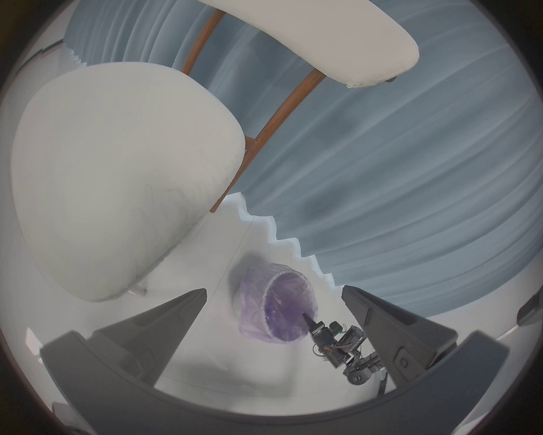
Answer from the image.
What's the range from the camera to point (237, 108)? Approximately 42.8 cm
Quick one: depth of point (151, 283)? Approximately 38.2 cm
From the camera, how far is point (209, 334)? Approximately 41.9 cm
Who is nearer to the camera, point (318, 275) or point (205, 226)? Point (205, 226)
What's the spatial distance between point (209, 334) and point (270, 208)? Approximately 59.9 cm
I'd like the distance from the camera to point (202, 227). Approximately 59.6 cm
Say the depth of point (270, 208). Approximately 72.5 cm
